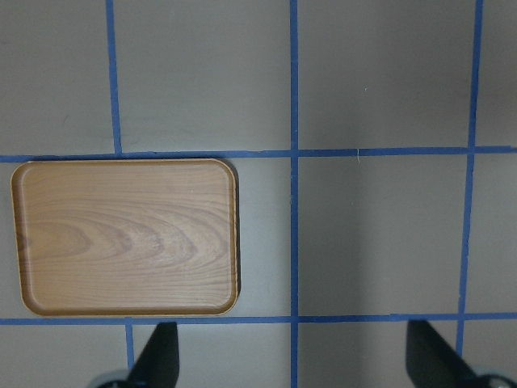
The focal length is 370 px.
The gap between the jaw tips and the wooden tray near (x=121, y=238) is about 42.3 cm.
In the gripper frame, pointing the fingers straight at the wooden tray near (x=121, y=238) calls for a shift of 20.9 cm to the left and 4.2 cm down.
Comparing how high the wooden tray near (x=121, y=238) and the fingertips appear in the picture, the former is higher.
